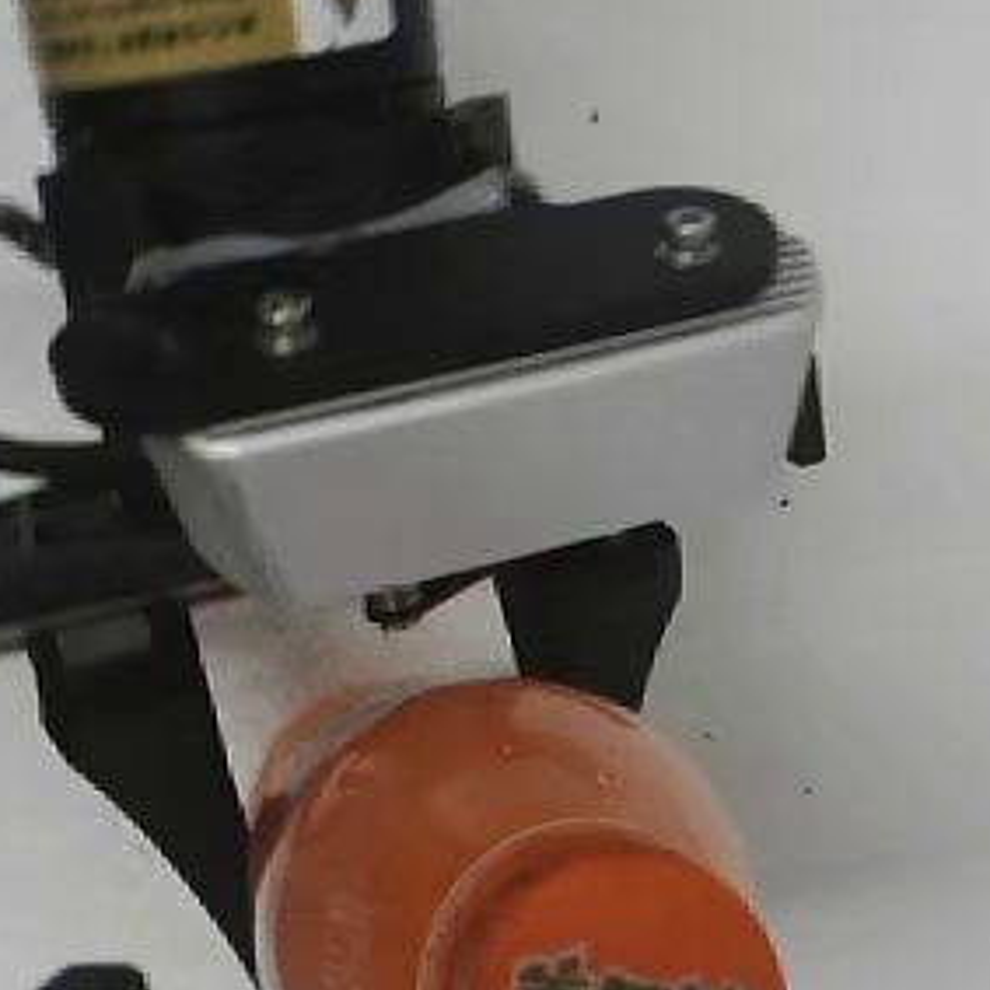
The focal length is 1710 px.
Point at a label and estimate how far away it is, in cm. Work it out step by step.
Position in the image: (113, 19)
Edge pixels: (29, 24), (393, 24)
Size in pixels = 393 - 29 = 364 px
Real size ≈ 4.7 cm
Distance = focal length × real size / size in pixels = 1710 × 4.7 / 364 = 22.1 cm
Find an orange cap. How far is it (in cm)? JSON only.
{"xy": [617, 981], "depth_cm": 14.4}
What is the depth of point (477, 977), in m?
0.14
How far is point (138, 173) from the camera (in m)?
0.22
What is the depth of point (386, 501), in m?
0.18
